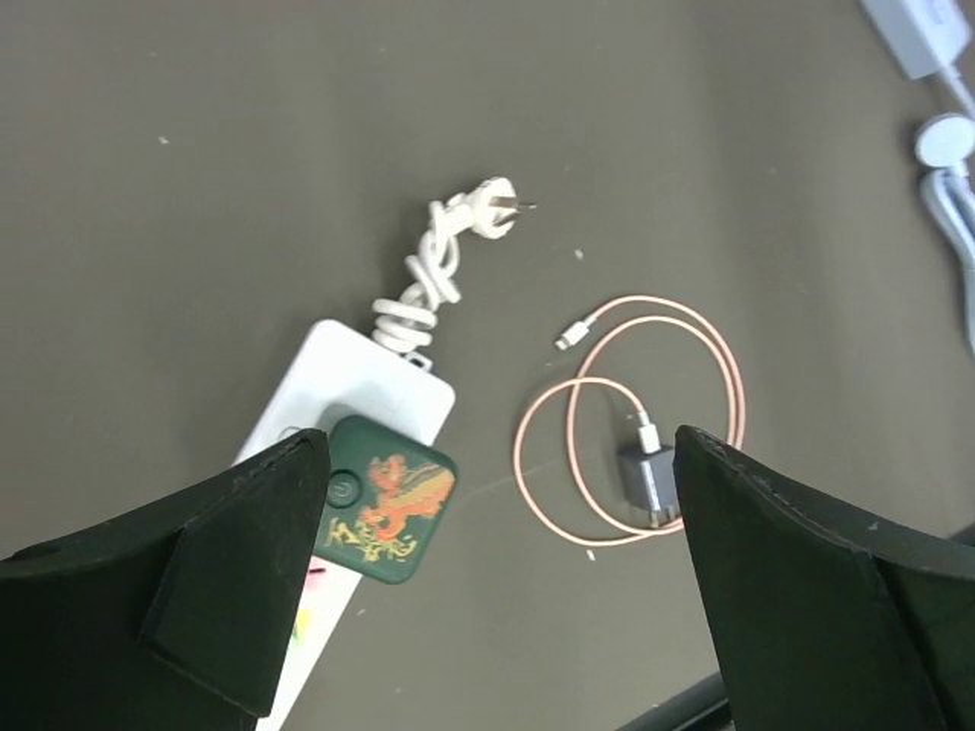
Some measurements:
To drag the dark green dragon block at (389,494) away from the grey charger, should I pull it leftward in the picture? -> Yes.
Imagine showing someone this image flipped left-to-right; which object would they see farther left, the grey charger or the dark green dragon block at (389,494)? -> The grey charger.
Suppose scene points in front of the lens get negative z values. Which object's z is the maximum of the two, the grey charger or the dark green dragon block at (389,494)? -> The dark green dragon block.
